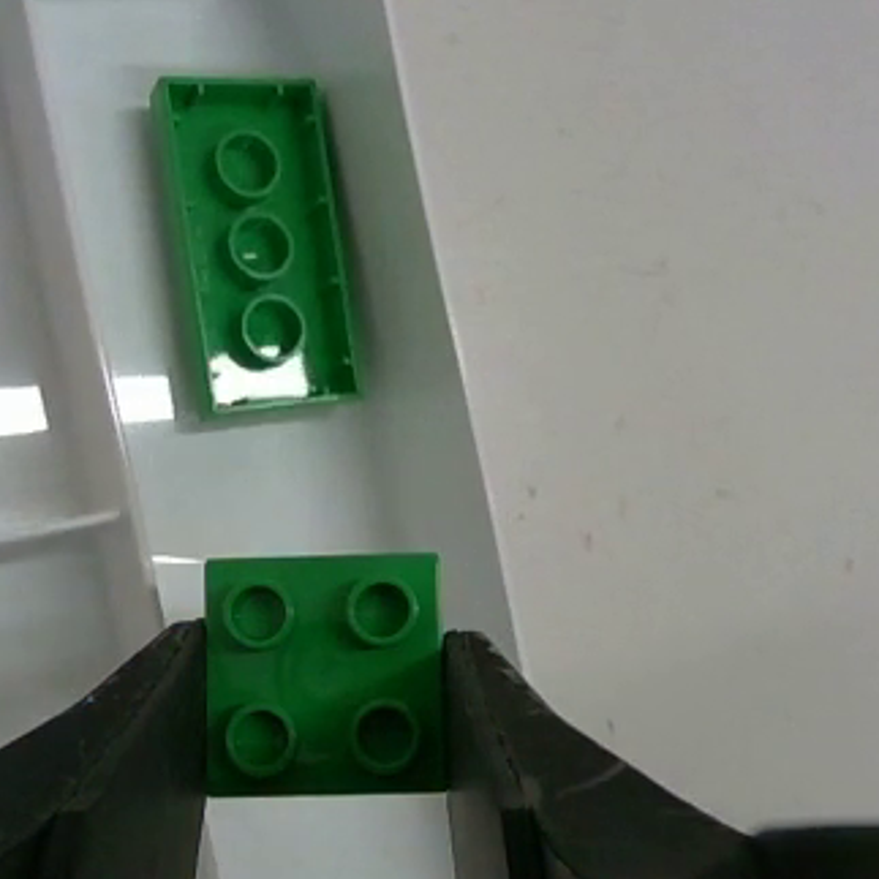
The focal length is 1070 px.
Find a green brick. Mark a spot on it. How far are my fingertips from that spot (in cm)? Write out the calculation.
Where the fingertips would meet: pixel (344, 651), depth ≈ 14.9 cm
Green brick: pixel (322, 662), depth ≈ 14.8 cm
Forward = object depth - fingertip depth = 14.8 - 14.9 = -0.1 cm
Right of the fingertips ≈ -0.3 cm
Down from the fingertips ≈ 0.1 cm
Distance = √(forward² + right² + down²) = √((-0.1)² + (-0.3)² + 0.1²) = 0.3 cm
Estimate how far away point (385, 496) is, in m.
0.225
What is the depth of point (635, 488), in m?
0.256
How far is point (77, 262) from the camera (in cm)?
19.4
